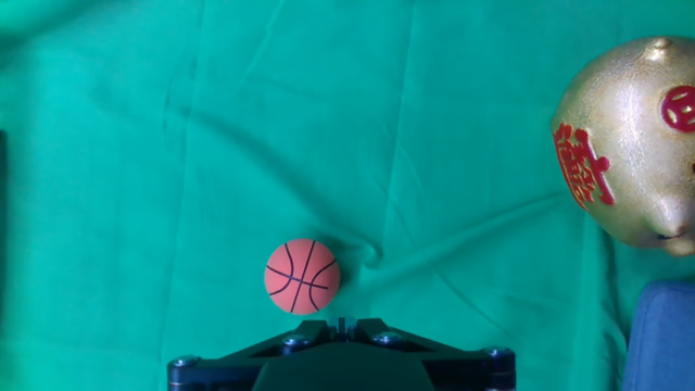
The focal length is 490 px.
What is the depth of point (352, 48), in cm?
41.9
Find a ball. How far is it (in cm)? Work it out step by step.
Location: (302, 270)
Opposite edges: (265, 276), (339, 276)
Size in the image = 339 − 265 = 74 px
True size ≈ 5.6 cm
Distance = focal length × true size ÷ size in the image = 490 × 5.6 ÷ 74 = 37.1 cm
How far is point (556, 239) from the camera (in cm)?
41.6
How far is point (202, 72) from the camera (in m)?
0.419
